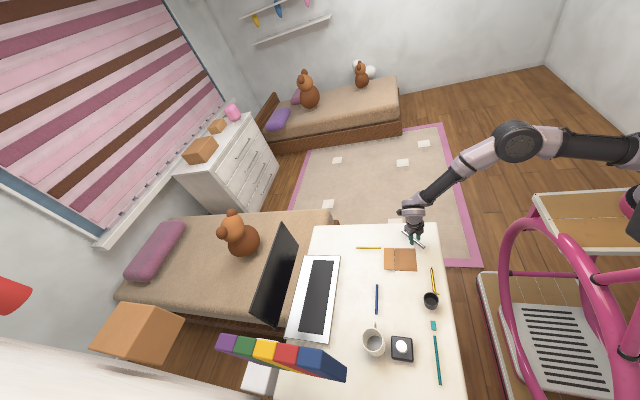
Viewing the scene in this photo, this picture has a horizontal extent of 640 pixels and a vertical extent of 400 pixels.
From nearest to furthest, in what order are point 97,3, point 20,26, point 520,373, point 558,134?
point 558,134 → point 520,373 → point 20,26 → point 97,3

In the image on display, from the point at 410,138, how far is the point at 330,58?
5.866ft

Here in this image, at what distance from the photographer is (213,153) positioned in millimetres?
2320

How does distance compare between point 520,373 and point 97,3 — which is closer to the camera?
point 520,373

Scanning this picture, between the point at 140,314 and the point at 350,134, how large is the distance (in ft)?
9.07

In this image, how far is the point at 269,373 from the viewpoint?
43.40 inches

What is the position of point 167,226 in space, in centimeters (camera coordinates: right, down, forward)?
(-147.1, 25.6, 222.3)

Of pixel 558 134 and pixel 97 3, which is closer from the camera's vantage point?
pixel 558 134

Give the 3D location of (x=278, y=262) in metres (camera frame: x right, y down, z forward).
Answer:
(-0.181, 0.272, 1.003)

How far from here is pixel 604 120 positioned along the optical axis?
2.20 m

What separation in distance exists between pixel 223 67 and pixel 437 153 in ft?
10.78

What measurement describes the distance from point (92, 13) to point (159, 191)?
1584 mm

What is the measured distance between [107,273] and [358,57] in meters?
3.91

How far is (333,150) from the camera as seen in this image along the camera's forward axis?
3215 mm

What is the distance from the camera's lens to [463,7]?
2800 millimetres

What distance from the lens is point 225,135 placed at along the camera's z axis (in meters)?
2.54

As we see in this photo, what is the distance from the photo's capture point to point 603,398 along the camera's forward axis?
967 millimetres

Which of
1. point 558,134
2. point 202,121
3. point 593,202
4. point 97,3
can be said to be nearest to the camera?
point 558,134

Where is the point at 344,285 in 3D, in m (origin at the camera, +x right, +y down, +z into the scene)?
(0.120, 0.419, 1.128)

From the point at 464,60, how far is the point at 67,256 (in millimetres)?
4816

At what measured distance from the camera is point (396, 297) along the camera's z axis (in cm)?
102.0

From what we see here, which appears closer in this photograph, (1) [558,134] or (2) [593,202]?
(1) [558,134]

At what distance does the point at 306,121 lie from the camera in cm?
310.0
